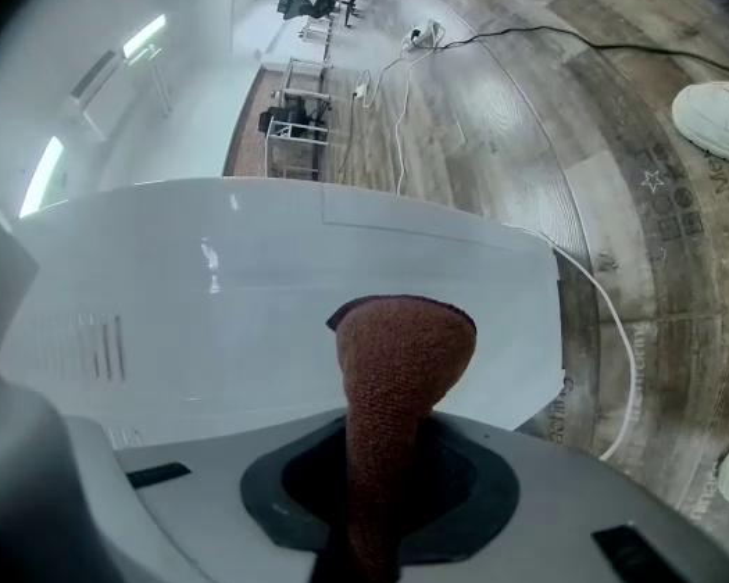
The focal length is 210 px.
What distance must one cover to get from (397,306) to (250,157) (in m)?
3.77

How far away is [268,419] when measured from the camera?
4.87 inches

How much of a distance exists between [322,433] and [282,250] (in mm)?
113

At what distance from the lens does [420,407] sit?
0.08 m

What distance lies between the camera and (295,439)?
0.220 ft

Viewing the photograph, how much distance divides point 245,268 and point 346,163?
177.9 cm

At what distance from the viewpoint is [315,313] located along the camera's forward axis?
5.53 inches

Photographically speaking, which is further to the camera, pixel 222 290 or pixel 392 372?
pixel 222 290

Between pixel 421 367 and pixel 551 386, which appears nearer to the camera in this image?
pixel 421 367

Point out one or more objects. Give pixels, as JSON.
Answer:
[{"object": "water dispenser", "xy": [242, 296]}]

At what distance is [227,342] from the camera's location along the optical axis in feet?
0.39

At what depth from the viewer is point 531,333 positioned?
0.758 feet

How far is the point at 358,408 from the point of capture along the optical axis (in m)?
0.08

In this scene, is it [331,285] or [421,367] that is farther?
[331,285]

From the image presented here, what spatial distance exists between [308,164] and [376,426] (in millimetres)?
3759

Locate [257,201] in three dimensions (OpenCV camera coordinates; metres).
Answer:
(-0.076, -0.064, 0.137)

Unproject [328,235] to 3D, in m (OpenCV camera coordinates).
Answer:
(-0.027, -0.041, 0.151)

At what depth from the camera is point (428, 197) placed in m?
0.65
